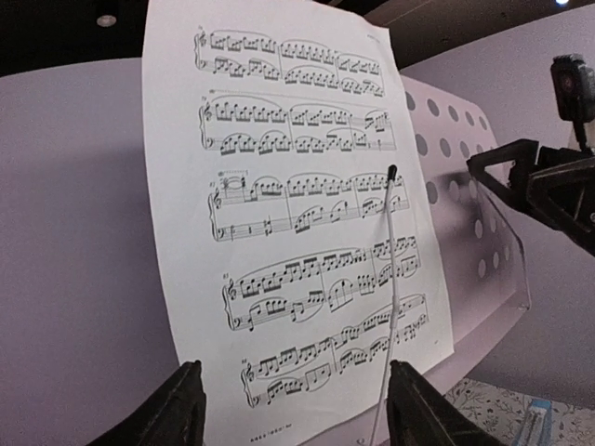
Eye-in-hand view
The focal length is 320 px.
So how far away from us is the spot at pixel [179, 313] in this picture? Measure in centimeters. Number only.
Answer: 13.9
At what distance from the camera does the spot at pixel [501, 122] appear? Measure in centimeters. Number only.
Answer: 63.5
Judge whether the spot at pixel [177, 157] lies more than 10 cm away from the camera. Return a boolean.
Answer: True
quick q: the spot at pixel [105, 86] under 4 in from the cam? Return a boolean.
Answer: False
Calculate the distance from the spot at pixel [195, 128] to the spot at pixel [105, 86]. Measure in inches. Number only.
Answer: 5.2
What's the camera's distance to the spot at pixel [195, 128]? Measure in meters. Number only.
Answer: 0.149
